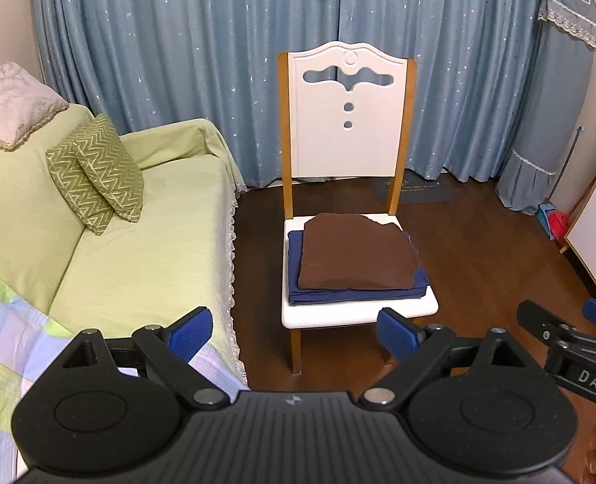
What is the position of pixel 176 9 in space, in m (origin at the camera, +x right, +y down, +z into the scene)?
(-0.559, -1.076, 0.920)

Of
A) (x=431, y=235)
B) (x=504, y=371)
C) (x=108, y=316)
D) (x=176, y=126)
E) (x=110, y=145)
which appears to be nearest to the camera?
(x=504, y=371)

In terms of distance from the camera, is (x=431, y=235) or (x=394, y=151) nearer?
(x=394, y=151)

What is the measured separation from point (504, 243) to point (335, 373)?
134.7cm

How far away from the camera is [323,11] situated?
1071 mm

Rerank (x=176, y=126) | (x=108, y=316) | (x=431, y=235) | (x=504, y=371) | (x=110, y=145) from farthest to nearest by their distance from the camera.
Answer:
1. (x=431, y=235)
2. (x=176, y=126)
3. (x=110, y=145)
4. (x=108, y=316)
5. (x=504, y=371)

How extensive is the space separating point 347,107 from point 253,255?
0.89m

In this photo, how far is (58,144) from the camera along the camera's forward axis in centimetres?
76.5

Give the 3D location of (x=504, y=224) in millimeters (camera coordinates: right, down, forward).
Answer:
(1409, -119, 1597)

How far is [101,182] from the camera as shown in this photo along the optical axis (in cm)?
84.4

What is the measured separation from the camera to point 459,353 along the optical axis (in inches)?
3.13

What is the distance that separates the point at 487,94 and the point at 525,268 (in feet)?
3.71

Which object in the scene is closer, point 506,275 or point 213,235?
point 213,235

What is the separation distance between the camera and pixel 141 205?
102.9 cm

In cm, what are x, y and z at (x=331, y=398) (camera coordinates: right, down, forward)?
(0.8, 3.6, 6.0)

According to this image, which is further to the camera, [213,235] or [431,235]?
[431,235]

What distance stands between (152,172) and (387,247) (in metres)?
1.10

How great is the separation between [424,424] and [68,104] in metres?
1.53

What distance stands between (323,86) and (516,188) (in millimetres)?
1740

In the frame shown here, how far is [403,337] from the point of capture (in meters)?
0.10

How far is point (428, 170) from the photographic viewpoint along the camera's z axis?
1.82 m

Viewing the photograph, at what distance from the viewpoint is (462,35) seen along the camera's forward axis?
1153mm

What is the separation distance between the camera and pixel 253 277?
4.386ft
